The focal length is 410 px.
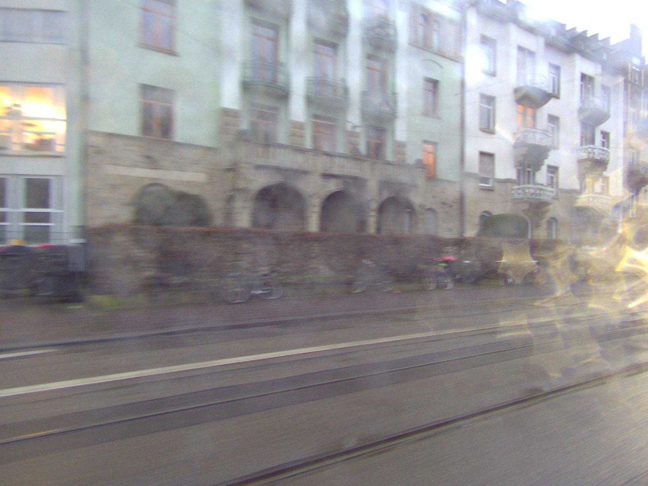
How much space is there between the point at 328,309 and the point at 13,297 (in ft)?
27.2

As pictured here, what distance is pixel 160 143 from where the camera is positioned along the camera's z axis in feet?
51.2

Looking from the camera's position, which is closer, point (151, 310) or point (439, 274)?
point (151, 310)

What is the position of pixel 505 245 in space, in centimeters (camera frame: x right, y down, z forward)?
(771, 12, 1792)

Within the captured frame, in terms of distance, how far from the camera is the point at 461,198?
2502 cm

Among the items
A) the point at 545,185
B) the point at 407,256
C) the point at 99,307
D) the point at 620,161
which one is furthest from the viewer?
the point at 620,161

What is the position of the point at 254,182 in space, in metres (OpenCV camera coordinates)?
(-2.66, -2.21, 15.67)

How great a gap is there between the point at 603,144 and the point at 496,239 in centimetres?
2463

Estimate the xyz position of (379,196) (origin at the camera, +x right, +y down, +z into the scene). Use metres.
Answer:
(2.51, -2.07, 19.06)

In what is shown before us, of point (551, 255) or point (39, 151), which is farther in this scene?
point (551, 255)

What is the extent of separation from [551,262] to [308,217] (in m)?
12.0

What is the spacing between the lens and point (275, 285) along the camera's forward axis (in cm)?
1158

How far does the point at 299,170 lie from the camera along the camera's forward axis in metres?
16.7

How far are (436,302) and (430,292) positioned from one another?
1.92 m

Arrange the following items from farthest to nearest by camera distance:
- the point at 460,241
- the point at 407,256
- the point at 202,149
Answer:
the point at 460,241
the point at 202,149
the point at 407,256

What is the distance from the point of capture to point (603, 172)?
34953 millimetres

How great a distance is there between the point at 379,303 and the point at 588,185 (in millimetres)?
29899

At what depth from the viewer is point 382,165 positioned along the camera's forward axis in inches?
753

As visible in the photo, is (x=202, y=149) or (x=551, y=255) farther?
(x=551, y=255)

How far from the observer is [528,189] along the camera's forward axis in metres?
26.8

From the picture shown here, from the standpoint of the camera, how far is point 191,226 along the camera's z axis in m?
10.5

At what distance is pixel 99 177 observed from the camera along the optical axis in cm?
1441

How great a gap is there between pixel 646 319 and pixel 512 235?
9.15m
